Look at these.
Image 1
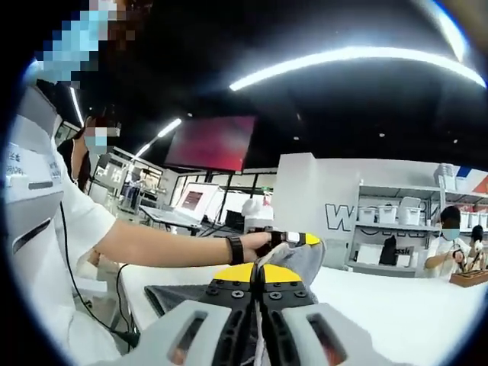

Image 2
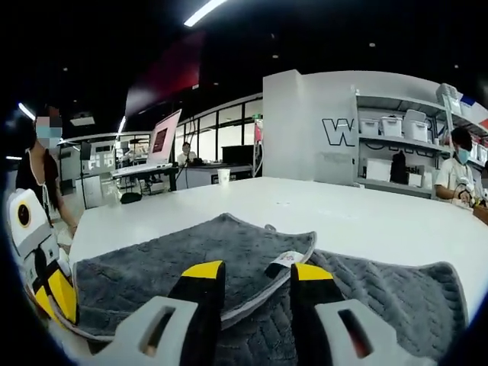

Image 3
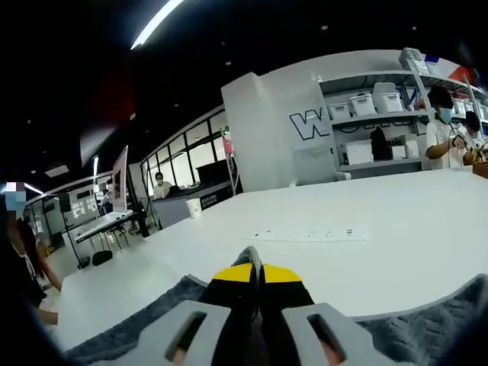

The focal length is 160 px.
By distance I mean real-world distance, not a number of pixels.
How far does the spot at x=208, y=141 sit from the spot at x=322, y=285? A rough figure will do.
Straight line: 415 cm.

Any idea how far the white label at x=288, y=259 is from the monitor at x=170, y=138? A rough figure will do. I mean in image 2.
Estimated: 65 cm.

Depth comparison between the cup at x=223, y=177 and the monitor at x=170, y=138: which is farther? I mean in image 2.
The cup is farther.

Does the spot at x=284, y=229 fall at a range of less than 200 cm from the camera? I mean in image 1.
No.

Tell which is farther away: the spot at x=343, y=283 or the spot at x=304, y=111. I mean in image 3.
The spot at x=304, y=111 is further away.

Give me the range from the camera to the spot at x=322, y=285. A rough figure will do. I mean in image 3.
Depth: 18 cm.

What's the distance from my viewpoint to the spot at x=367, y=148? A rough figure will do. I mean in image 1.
That's 236 cm.

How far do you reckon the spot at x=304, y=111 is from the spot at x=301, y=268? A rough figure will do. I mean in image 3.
approx 257 cm

